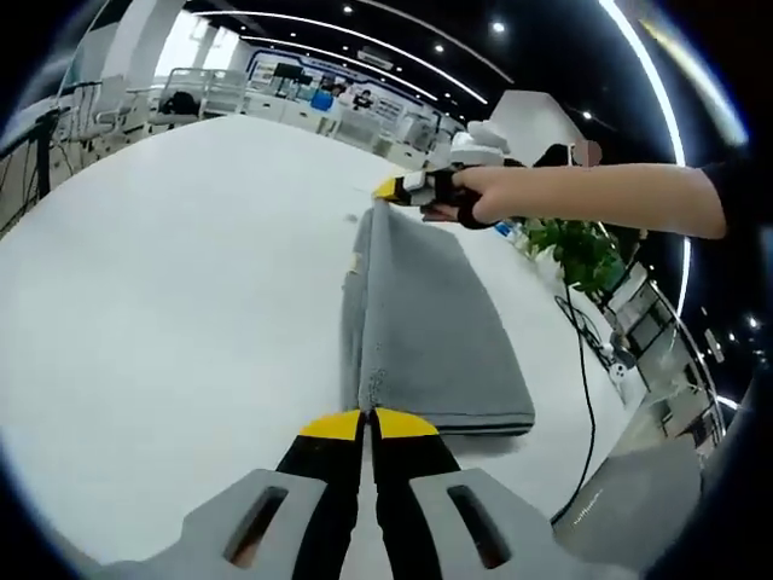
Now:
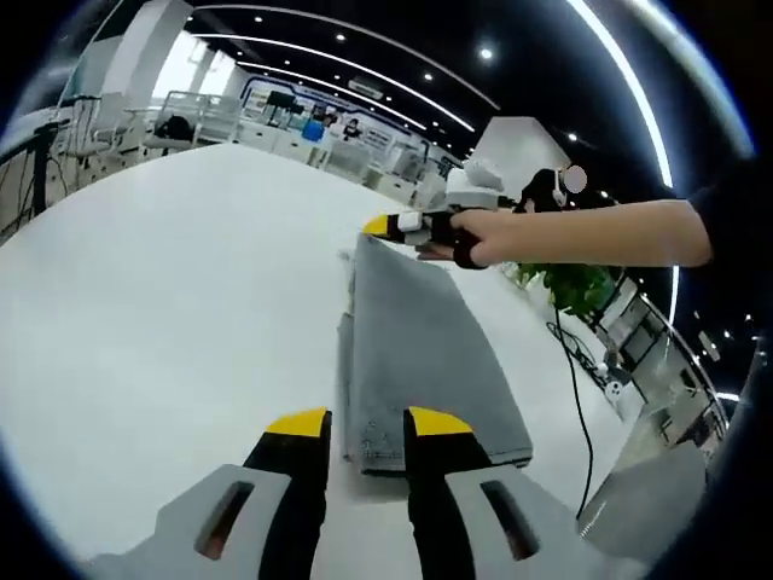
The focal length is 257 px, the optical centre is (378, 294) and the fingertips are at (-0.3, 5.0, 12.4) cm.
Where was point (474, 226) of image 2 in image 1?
[474, 182]
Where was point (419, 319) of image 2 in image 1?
[426, 280]
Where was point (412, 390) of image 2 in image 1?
[418, 354]
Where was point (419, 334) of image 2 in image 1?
[425, 294]
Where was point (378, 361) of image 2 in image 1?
[383, 320]
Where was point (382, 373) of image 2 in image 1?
[386, 332]
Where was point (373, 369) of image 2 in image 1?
[378, 327]
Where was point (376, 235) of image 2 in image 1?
[384, 197]
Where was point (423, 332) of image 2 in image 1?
[429, 293]
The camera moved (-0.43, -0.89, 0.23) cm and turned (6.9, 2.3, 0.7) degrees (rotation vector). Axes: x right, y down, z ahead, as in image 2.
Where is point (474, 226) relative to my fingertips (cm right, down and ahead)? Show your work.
Match in image 1: (474, 182)
Lens distortion: too large to triangulate
Depth by eye ~ 27.0 cm
Right of the camera ~ 10.8 cm
Down from the camera ~ -7.7 cm
Offset = (right, down, depth) - fingertips = (10.8, -7.7, 27.0) - (-0.3, 5.0, 12.4) = (11.1, -12.7, 14.6) cm
Between the fingers? no
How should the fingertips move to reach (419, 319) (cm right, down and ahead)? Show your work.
Match in image 1: (426, 280)
Lens distortion: small
With the camera's turn undone = (426, 280) rotated by (-6.9, -2.3, -0.7) degrees = (415, 310)
Shift in y = 310 - 319 = -9 px, too small to triangulate
Depth by eye ~ 26.6 cm
Right of the camera = (x - centre x) * depth / focal length = (419 - 378) * 26.6 / 257 = 4.2 cm
Down from the camera = (y - centre y) * depth / focal length = (319 - 294) * 26.6 / 257 = 2.6 cm
Offset = (right, down, depth) - fingertips = (4.2, 2.6, 26.6) - (-0.3, 5.0, 12.4) = (4.5, -2.4, 14.2) cm
Between the fingers? no
